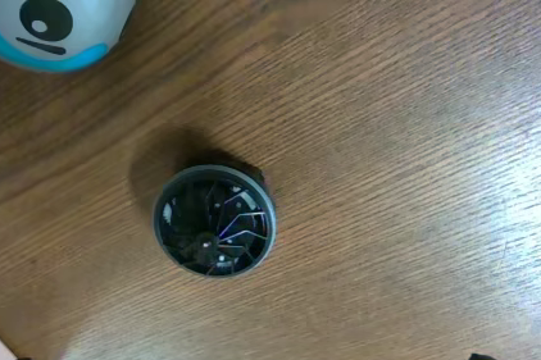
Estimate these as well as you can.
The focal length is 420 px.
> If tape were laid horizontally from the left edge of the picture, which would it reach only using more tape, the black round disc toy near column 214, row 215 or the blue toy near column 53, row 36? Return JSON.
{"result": "the black round disc toy"}
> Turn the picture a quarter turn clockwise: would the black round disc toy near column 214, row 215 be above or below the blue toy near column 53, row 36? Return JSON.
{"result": "below"}
